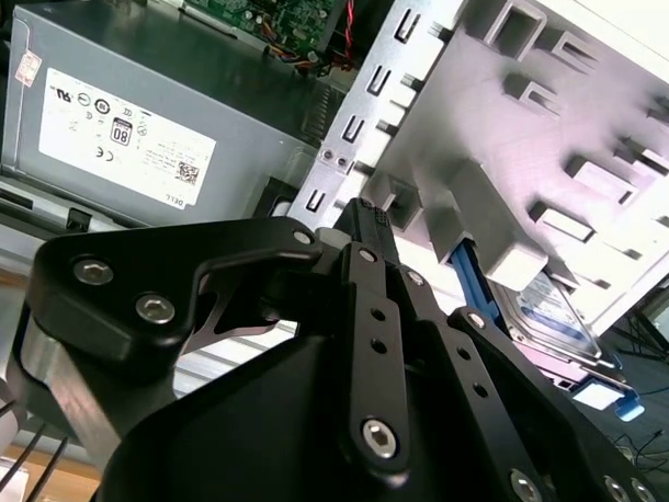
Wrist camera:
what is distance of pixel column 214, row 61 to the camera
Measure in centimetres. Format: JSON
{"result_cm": 24.2}

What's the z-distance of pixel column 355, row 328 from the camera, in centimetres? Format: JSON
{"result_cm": 8.6}

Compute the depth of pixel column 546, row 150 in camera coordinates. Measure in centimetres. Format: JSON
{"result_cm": 35.5}

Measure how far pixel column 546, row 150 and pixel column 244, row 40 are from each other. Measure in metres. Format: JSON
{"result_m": 0.254}

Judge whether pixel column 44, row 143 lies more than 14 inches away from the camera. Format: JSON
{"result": false}

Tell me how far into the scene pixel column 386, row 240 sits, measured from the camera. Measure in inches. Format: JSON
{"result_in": 5.7}

